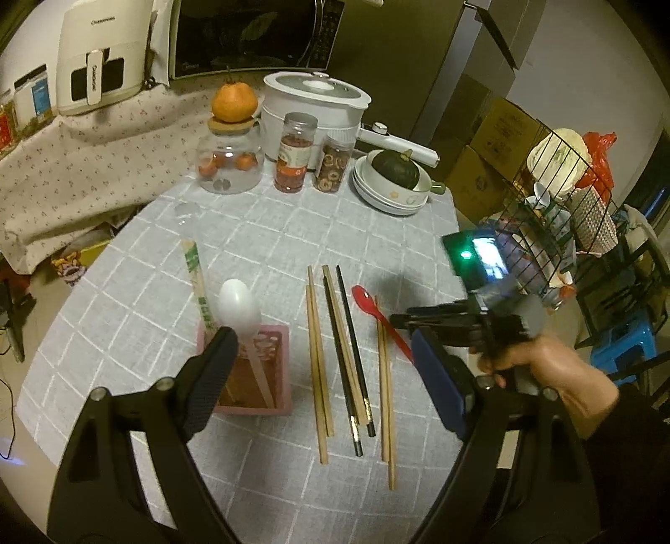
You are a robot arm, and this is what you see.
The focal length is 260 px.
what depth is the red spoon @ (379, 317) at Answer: Approximately 358 millimetres
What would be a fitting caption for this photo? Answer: Grippers over a kitchen table with chopsticks and spoons
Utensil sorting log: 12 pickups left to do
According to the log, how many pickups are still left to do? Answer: There are 12 pickups left to do.
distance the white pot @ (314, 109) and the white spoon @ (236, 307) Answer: Approximately 395 millimetres
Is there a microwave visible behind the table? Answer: Yes, there is.
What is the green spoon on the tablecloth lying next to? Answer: The spoon there is red, not green; it's by the chopsticks.
